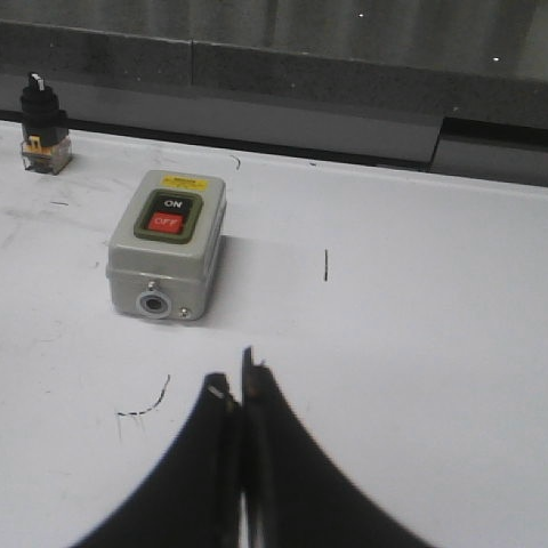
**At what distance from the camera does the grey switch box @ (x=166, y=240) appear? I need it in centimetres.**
31.6 centimetres

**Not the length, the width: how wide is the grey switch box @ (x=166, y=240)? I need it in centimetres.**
6.5 centimetres

